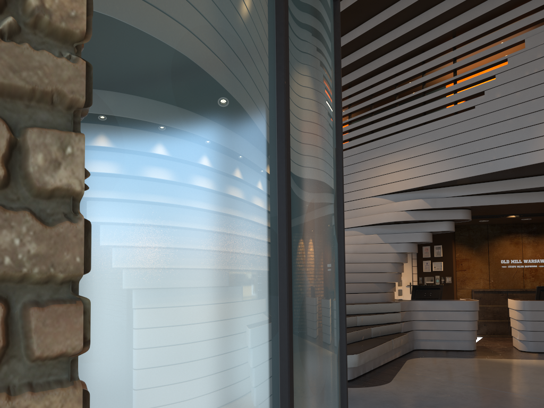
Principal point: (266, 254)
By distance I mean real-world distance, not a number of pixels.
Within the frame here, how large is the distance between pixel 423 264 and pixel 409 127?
4177 millimetres

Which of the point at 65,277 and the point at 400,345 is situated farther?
the point at 400,345

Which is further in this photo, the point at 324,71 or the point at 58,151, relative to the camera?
the point at 324,71

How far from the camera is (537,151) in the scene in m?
6.39

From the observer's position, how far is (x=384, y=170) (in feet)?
28.2

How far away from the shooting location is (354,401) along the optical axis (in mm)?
5108

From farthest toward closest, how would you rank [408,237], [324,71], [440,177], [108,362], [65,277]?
[408,237] > [440,177] > [324,71] > [108,362] > [65,277]

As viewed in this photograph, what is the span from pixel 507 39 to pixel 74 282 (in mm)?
10327

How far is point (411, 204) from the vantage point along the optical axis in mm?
8159

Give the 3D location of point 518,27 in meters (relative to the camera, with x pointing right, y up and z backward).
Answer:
(3.59, 3.24, -6.67)

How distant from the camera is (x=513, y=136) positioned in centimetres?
666

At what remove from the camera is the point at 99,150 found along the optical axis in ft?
2.65

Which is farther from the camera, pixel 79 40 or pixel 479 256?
pixel 479 256

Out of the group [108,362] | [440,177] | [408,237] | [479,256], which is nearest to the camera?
[108,362]

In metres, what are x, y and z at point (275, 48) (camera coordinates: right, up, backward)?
(0.02, 0.52, -1.18)

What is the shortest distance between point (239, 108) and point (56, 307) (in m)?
0.71

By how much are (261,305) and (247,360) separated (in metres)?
0.13

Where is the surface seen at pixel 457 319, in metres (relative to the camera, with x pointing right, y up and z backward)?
(3.48, -1.17, -8.54)

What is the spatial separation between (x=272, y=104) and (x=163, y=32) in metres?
0.33

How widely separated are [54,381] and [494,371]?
286 inches

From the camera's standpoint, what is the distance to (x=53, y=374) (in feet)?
1.60

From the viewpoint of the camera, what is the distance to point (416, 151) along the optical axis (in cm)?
803

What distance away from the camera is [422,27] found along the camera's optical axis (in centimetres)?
764
